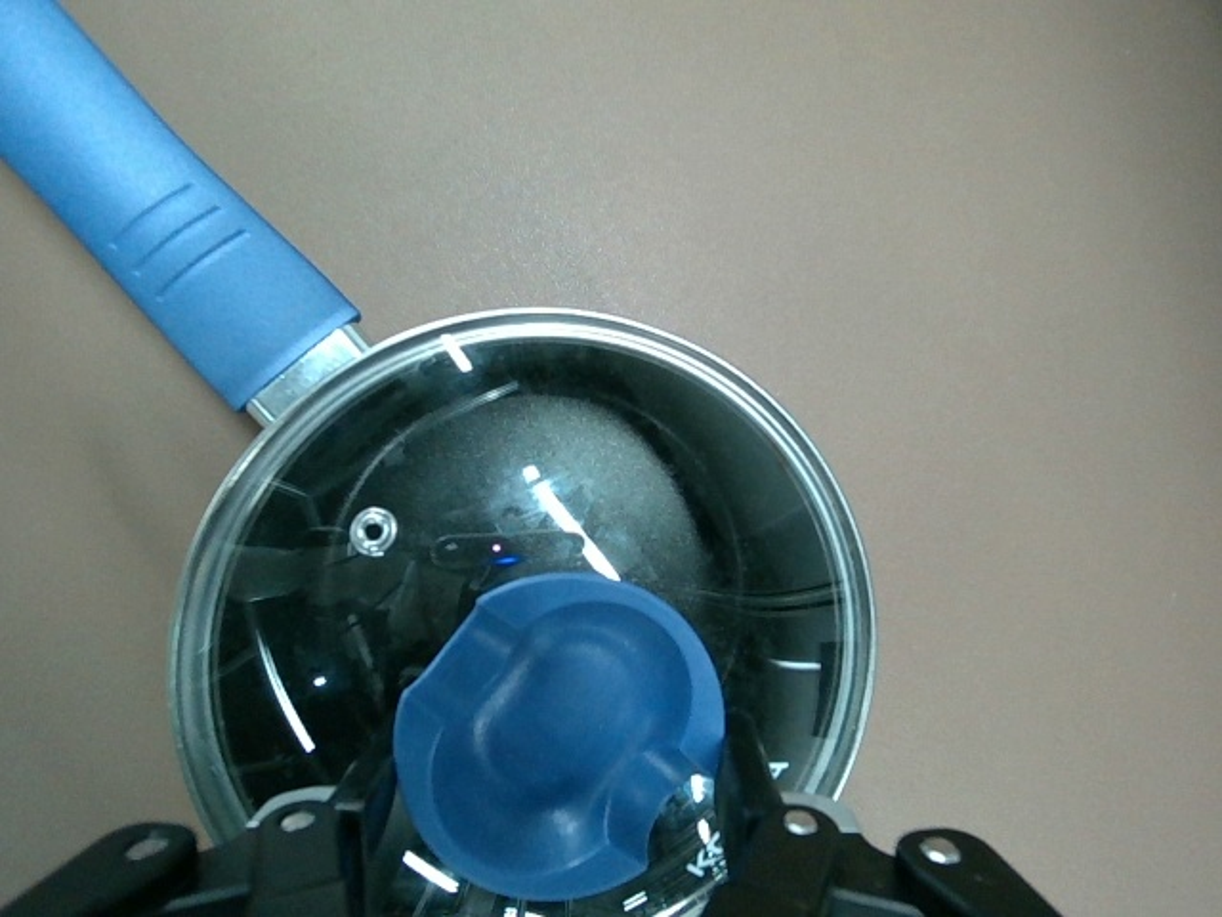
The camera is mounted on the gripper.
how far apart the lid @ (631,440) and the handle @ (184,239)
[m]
0.121 m
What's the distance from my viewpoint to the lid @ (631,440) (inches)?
8.5 in
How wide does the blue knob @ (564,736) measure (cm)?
5.9 cm
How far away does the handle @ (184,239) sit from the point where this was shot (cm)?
16.1 cm
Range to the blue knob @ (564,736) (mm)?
138 mm
